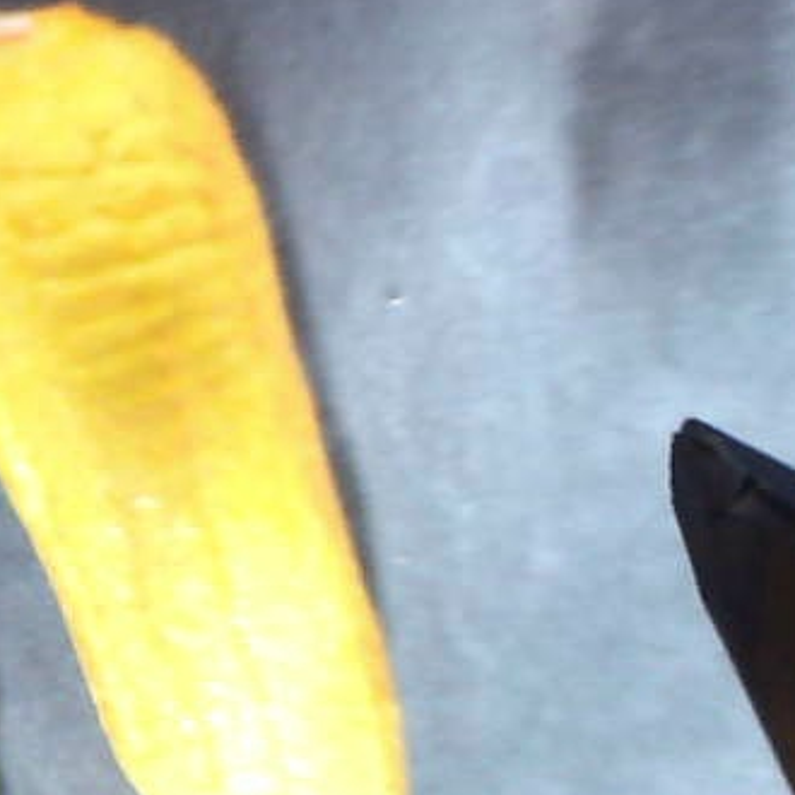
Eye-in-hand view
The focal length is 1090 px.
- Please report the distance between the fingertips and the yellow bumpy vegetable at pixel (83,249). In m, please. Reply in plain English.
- Right now, the yellow bumpy vegetable is 0.038 m from the gripper tips.
